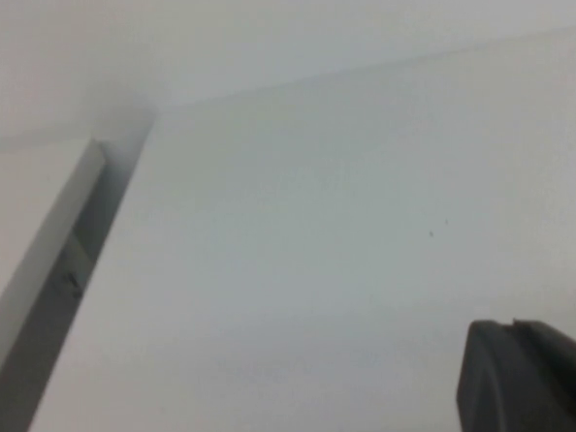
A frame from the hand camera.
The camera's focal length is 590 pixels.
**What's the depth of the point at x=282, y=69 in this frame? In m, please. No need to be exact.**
0.65 metres

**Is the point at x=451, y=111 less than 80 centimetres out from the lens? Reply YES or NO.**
YES

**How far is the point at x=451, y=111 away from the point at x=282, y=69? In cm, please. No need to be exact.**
23 centimetres

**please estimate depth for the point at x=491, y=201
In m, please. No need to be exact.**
0.38 metres

